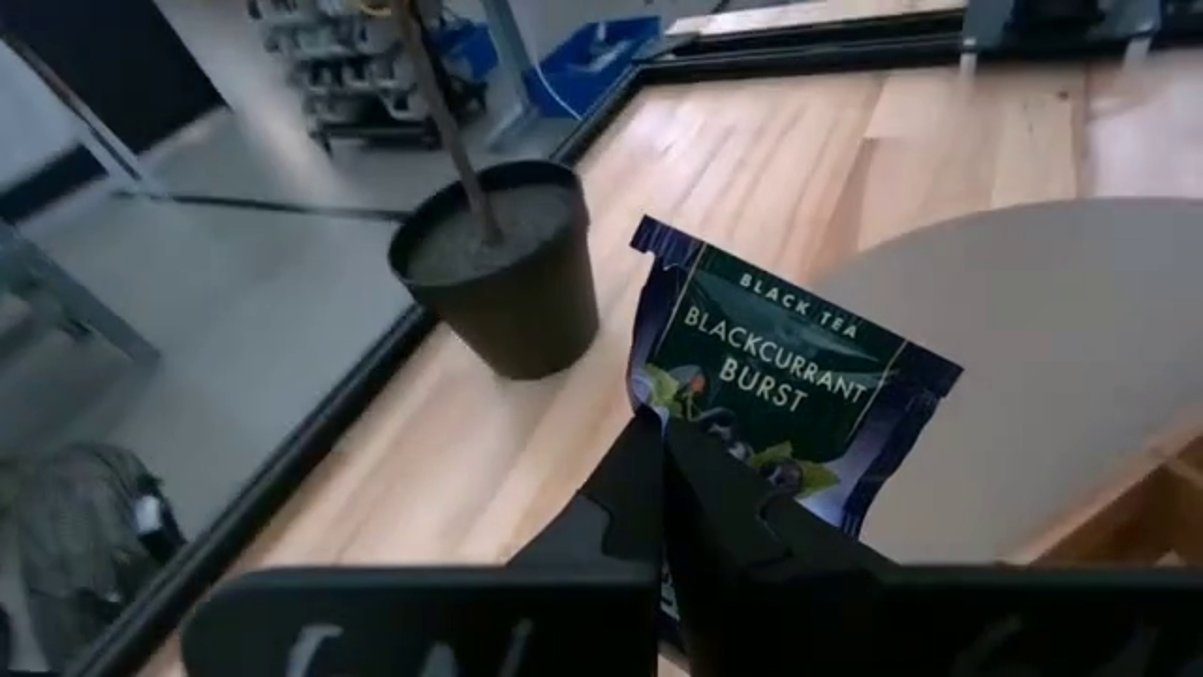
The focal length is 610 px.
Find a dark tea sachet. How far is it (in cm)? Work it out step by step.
Location: (765, 365)
Endpoints: (636, 316), (908, 452)
Size in pixels = sqrt((908 - 636)**2 + (452 - 316)**2) = 304 px
True size ~ 5.7 cm
Depth = focal length * true size / size in pixels = 610 * 5.7 / 304 = 11.4 cm
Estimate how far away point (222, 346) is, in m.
2.14
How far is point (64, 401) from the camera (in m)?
2.16
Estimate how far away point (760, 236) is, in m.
0.43
